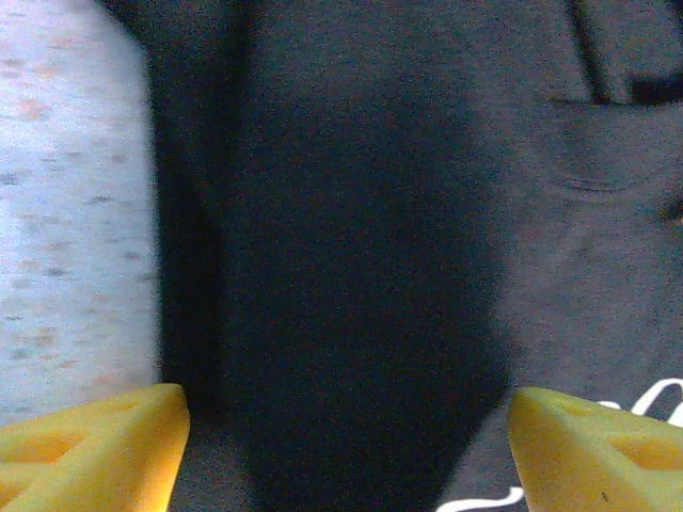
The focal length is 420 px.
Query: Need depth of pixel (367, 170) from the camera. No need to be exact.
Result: 11 cm
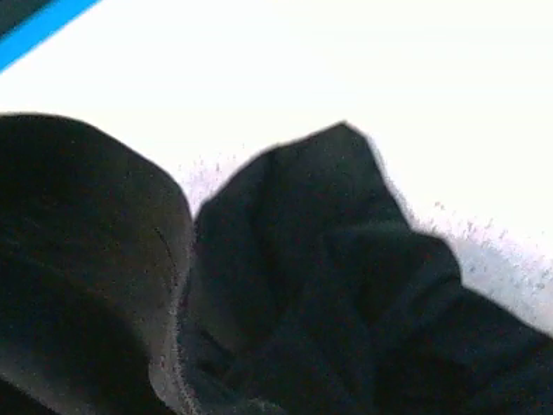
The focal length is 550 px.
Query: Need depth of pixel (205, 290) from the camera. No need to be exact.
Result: 34 cm
